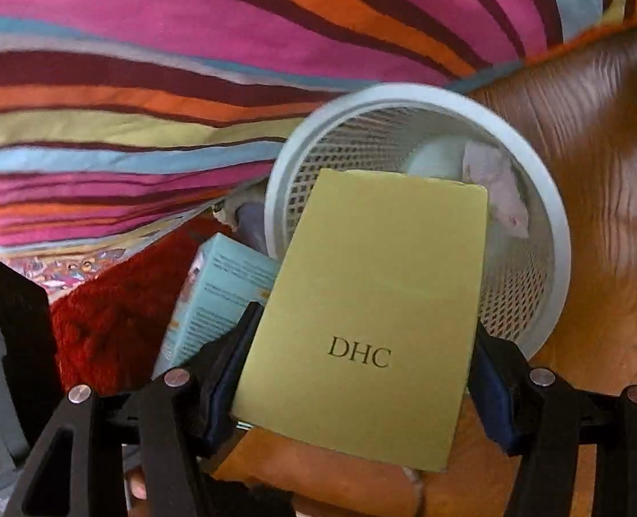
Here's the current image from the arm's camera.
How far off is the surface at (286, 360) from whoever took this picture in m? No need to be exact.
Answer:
0.09
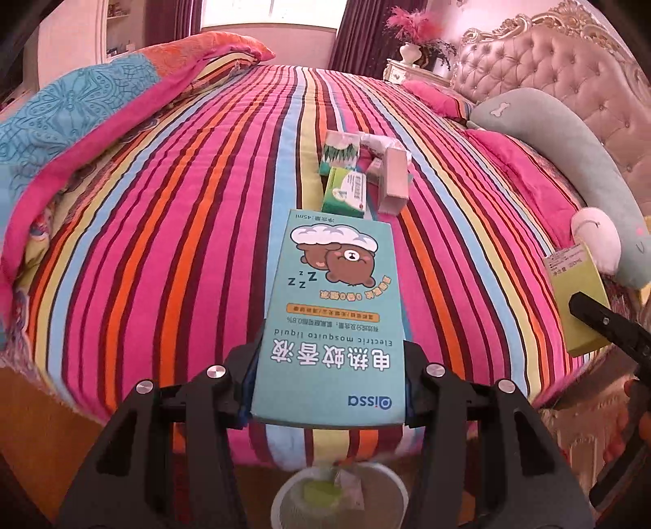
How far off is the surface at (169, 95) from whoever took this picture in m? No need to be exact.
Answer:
0.44
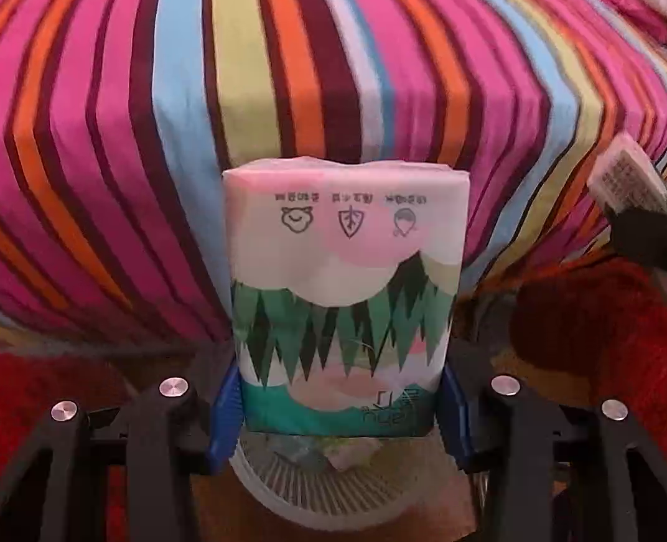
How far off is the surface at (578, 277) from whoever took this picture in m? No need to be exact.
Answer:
0.40
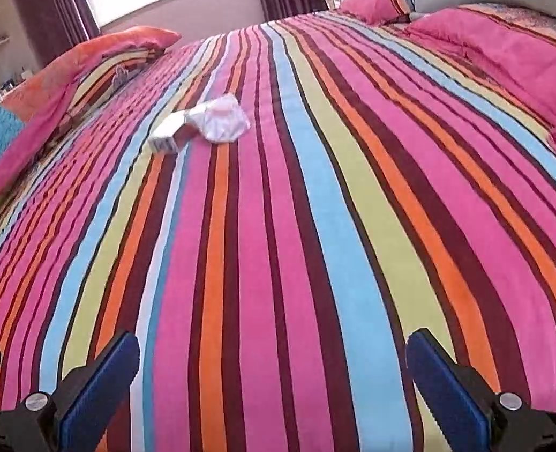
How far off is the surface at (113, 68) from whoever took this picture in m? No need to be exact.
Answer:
0.92
